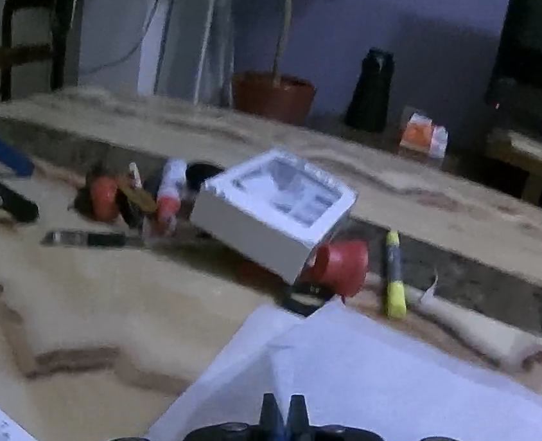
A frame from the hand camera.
the depth at the yellow marker at (393, 276)?
14.3 inches
What's the depth to the box at (277, 211)?
13.1 inches
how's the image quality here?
dim and a bit blurry
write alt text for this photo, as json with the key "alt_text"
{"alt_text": "a tilted white box with a clear window among scattered pens and small objects, with white paper in front and a potted plant behind"}
need distance the box at (277, 211) to the yellow marker at (393, 276)
4.2 inches
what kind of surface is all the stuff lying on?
a tan and dark patterned surface
Judge whether the red cap at (341, 263) lies more than 9.9 inches away from the camera.
yes
